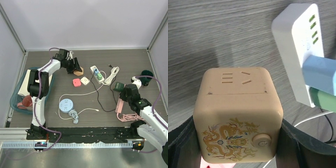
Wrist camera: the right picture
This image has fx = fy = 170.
In camera coordinates, the white power strip at [297, 42] has a depth of 19.3 centimeters.
The estimated width of the beige cube socket at [237, 114] is 5.5 centimeters.
From the camera's viewpoint, the farther of the beige cube socket at [237, 114] and the green plug at [330, 98] is the green plug.
The actual distance between the beige cube socket at [237, 114] and the green plug at [330, 98] is close to 17.6 centimeters.
